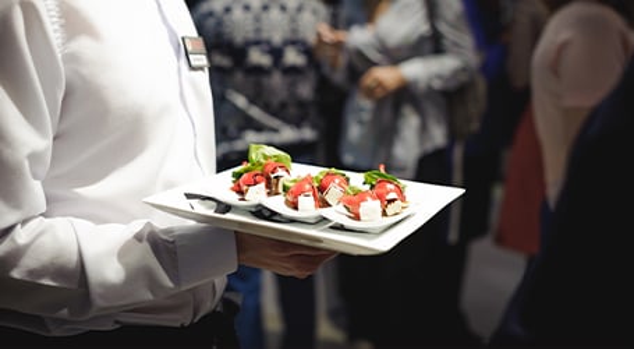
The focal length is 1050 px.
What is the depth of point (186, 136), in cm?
133.6
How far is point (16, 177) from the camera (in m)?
1.146
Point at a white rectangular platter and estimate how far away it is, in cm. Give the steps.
Position in the image: (303, 231)
Opposite edges: (144, 200), (461, 194)
Apparent size = √((461 - 144)² + (200 - 194)²) = 317 px
Actual size ≈ 36.0 cm
Depth = focal length · actual size / apparent size = 1050 · 36.0 / 317 = 119.2 cm
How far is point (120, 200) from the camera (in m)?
1.273
